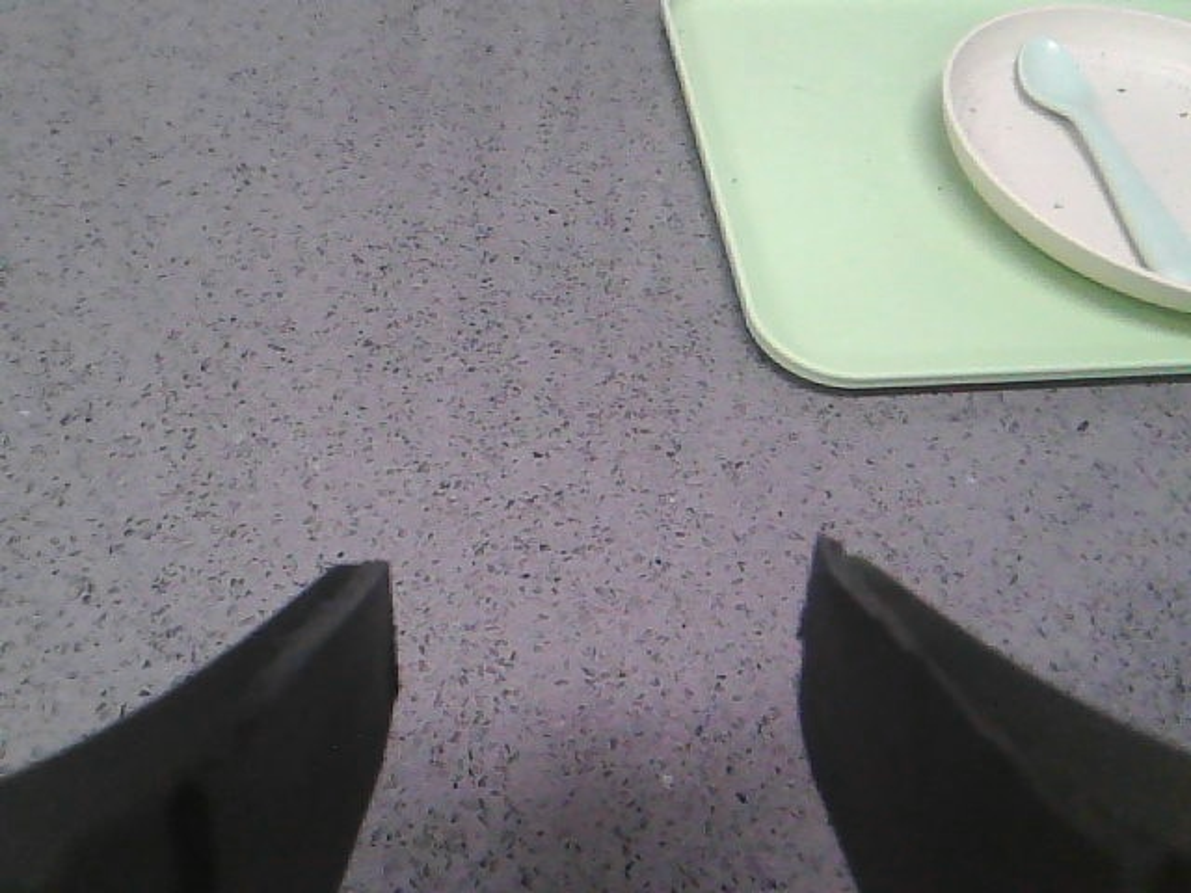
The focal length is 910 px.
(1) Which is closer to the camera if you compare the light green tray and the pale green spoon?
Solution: light green tray
